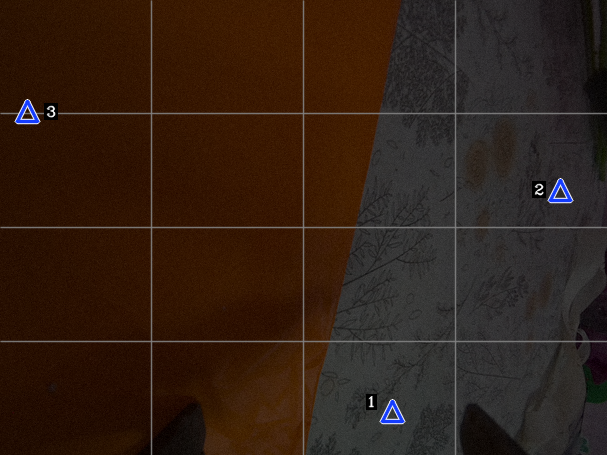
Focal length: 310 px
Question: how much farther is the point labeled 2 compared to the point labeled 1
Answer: ~126 mm

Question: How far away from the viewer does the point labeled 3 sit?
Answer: ~71 mm

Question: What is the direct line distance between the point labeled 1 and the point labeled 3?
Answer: ~179 mm

